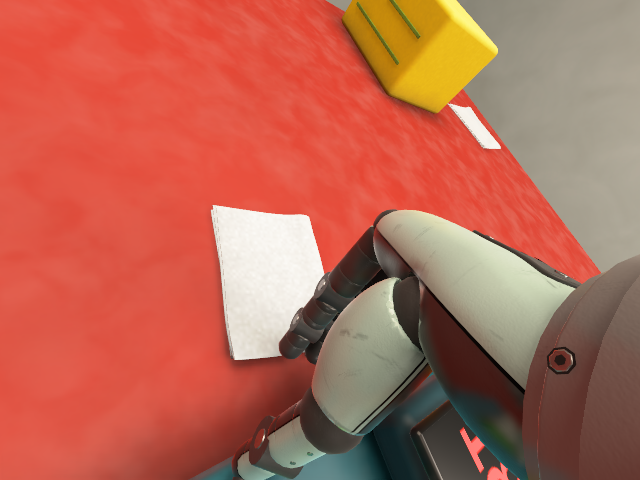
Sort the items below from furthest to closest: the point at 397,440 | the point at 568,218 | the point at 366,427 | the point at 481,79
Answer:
the point at 481,79, the point at 568,218, the point at 397,440, the point at 366,427

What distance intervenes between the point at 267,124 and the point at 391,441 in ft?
1.02

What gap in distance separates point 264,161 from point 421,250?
9.95 inches

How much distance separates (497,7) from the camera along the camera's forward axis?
2.27 meters

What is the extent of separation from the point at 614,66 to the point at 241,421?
260.4 centimetres

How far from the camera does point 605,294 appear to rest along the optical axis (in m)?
0.05

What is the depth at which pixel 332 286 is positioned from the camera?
6.08 inches

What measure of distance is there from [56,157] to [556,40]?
8.964ft

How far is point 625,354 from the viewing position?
3.8cm

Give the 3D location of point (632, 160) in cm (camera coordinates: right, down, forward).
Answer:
(173.2, -44.1, 177.6)

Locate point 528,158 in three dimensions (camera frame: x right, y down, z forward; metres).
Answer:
(1.405, -0.549, 2.160)

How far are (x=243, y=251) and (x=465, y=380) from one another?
0.20 m

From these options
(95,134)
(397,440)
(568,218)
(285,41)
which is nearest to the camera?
(397,440)

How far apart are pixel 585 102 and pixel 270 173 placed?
2418 millimetres

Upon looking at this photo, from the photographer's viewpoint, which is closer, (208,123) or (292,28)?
(208,123)

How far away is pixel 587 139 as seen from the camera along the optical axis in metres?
1.92

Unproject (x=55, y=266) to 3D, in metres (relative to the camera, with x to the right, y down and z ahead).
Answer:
(-0.145, 0.015, 0.176)

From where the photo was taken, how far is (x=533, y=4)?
210.2 centimetres

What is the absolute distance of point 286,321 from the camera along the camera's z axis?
0.768ft

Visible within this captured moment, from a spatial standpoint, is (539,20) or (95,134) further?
(539,20)

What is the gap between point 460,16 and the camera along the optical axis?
0.52 meters

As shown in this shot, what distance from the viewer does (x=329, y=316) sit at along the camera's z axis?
161 millimetres
